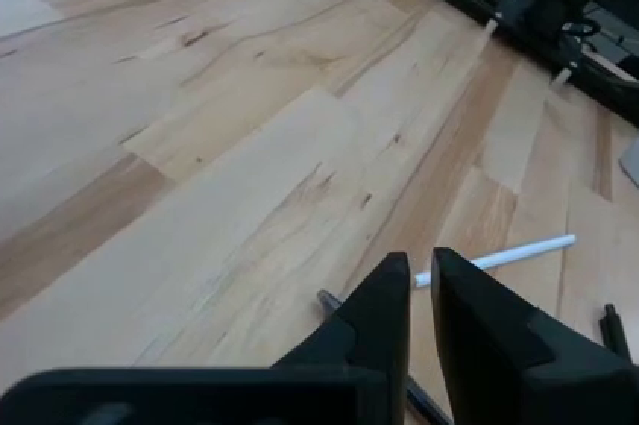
nearest fingertip candidate the white pencil @ (516, 254) vs the black pen @ (422, 402) ... the black pen
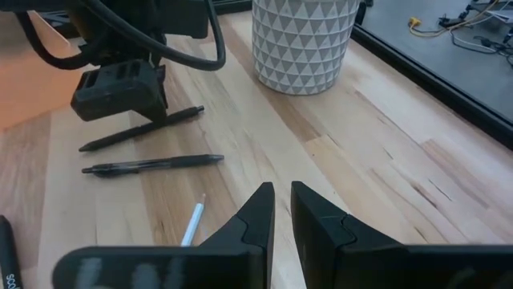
nearest fingertip candidate the patterned pot @ (301, 27) vs the white pencil @ (198, 209) ... the white pencil
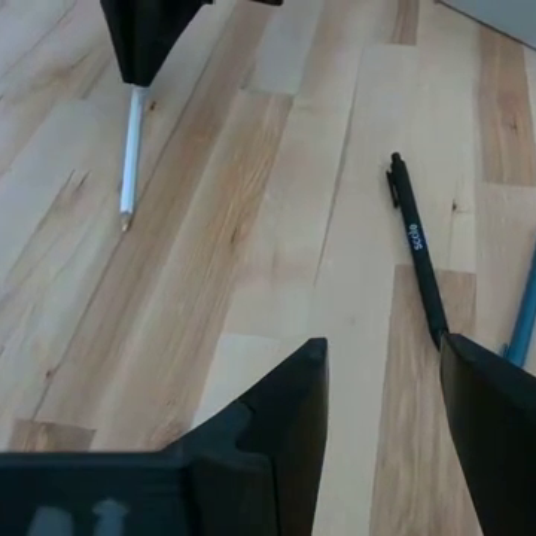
nearest fingertip candidate the blue pen @ (523, 325) vs the black pen @ (398, 177) ... the blue pen
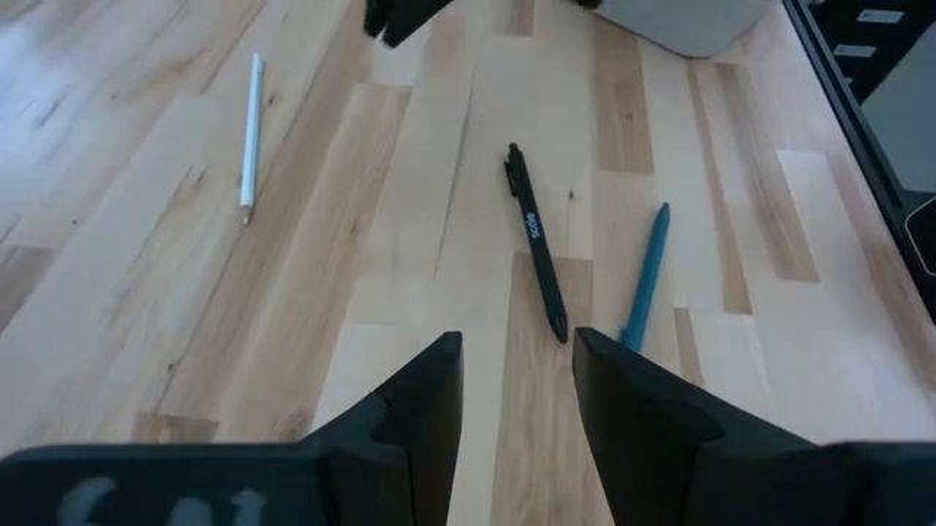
nearest fingertip candidate the blue pen @ (632, 330) vs the black pen @ (518, 176) ... the blue pen
